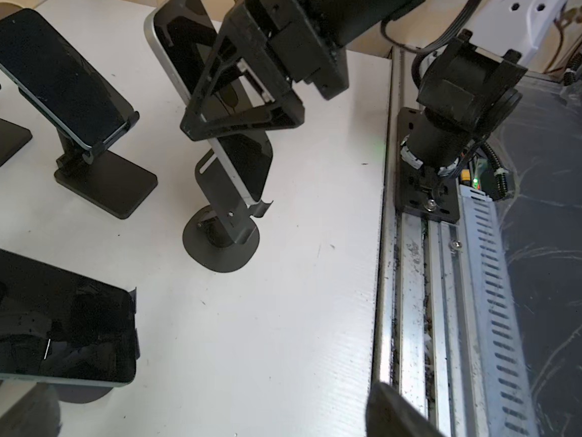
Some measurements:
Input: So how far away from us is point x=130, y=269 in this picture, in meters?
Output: Estimated at 0.327 m.
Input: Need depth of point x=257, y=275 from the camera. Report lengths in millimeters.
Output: Point x=257, y=275 sits about 359 mm away.
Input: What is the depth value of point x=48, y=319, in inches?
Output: I'd say 7.6 in.
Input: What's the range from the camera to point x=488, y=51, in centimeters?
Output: About 38.3 cm from the camera.
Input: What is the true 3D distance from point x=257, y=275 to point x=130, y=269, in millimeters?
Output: My estimate is 133 mm.
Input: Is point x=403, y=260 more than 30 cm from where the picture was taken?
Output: Yes
